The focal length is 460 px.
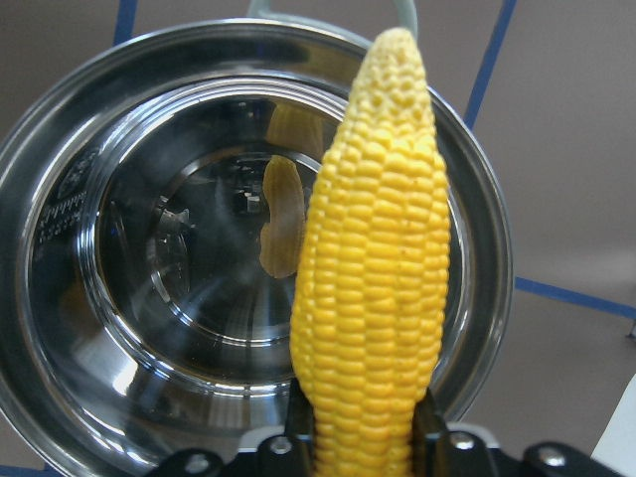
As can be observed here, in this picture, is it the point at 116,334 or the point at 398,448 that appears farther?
the point at 116,334

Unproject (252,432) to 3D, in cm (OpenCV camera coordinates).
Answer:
(-1.8, 5.0, 11.8)

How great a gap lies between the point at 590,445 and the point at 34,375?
46.8 centimetres

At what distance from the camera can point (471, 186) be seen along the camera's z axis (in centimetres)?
21.0

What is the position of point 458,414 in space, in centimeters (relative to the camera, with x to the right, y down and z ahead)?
(7.0, 9.1, 23.6)

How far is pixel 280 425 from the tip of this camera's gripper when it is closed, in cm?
14.2

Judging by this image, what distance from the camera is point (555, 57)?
330mm

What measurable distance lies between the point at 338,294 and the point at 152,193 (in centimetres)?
19.1

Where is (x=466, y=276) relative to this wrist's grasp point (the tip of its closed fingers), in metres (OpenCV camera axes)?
(0.062, -0.038, 0.075)

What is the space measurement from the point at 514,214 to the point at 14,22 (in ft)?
1.190

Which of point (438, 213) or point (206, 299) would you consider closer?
point (438, 213)

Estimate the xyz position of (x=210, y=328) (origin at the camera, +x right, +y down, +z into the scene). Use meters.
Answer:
(-0.075, 0.061, 0.308)

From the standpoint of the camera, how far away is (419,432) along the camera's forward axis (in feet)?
0.410

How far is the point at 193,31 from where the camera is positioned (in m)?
0.169

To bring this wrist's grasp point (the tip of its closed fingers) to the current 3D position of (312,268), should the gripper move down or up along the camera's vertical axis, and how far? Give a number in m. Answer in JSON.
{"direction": "up", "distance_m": 0.050}

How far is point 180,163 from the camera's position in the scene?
27.3cm

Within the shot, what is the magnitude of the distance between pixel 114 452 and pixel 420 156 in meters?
0.199

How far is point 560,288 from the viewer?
0.382 metres

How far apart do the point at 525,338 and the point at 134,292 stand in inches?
12.28

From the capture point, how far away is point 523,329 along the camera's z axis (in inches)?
15.27

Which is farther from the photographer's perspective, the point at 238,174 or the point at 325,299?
the point at 238,174

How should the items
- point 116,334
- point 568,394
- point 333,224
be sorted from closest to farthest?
point 333,224
point 116,334
point 568,394

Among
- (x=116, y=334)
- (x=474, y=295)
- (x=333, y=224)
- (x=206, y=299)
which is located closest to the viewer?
(x=333, y=224)

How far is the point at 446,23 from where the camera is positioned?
0.313 metres

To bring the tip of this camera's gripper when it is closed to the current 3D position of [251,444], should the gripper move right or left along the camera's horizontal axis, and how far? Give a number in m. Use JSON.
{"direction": "left", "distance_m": 0.030}

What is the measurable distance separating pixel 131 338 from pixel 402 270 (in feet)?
0.713

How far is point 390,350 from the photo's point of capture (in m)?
0.123
